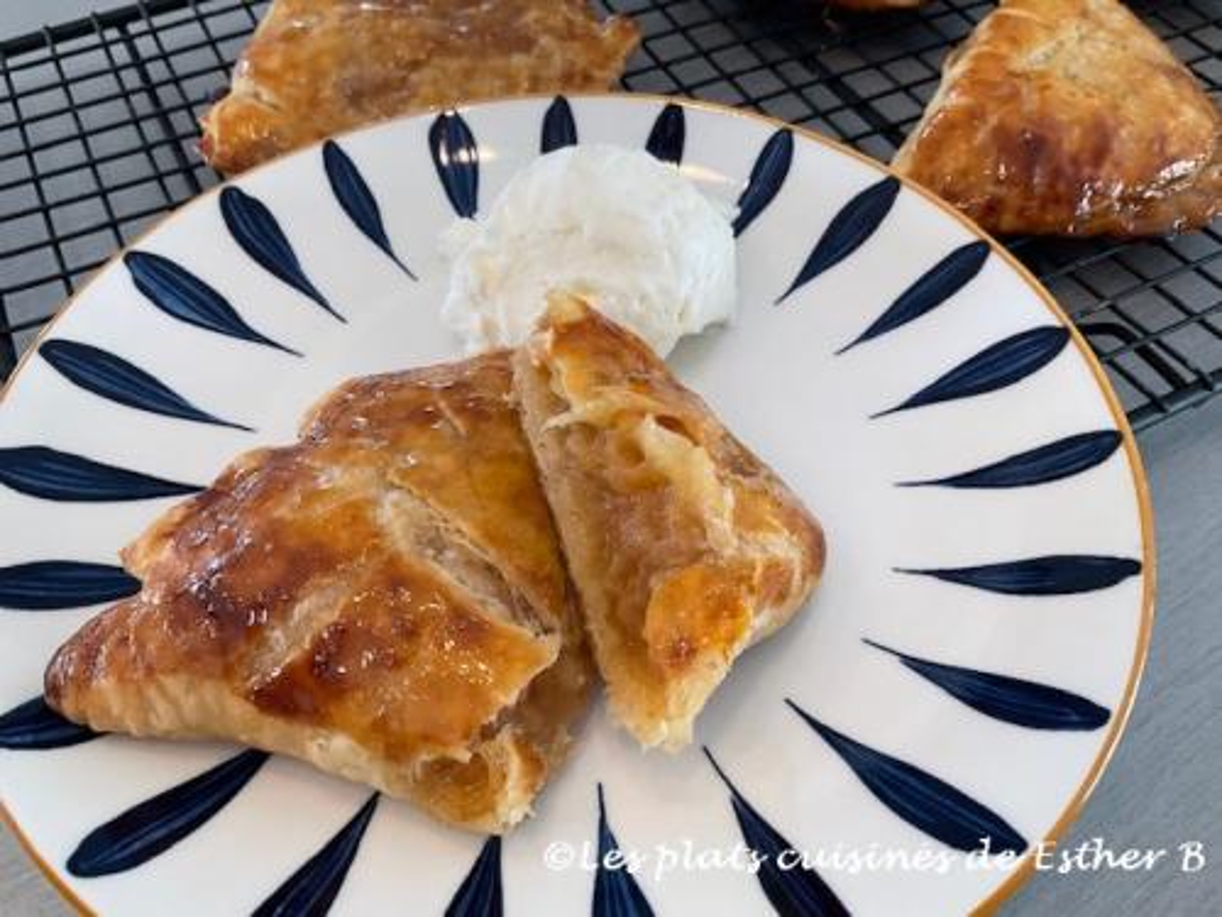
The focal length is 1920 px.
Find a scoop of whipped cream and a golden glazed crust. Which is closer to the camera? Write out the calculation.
Scoop of whipped cream: pixel (592, 250), depth ~ 43.5 cm
Golden glazed crust: pixel (360, 602), depth ~ 34.1 cm
Depths: 34.1 < 43.5
Closer to the camera: golden glazed crust
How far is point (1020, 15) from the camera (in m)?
0.511
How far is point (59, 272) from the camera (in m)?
0.499
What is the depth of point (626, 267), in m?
0.431
